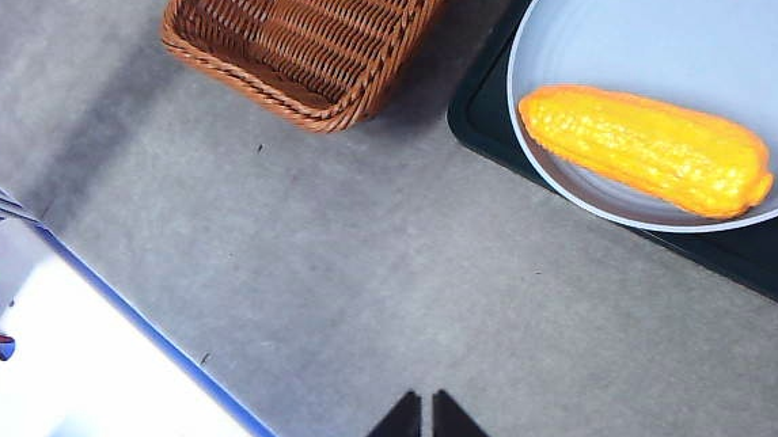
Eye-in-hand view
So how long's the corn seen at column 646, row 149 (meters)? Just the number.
0.137

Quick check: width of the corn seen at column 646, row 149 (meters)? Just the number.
0.046

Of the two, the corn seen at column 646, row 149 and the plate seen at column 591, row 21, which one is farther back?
plate

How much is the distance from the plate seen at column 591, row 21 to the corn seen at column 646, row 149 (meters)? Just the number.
0.116

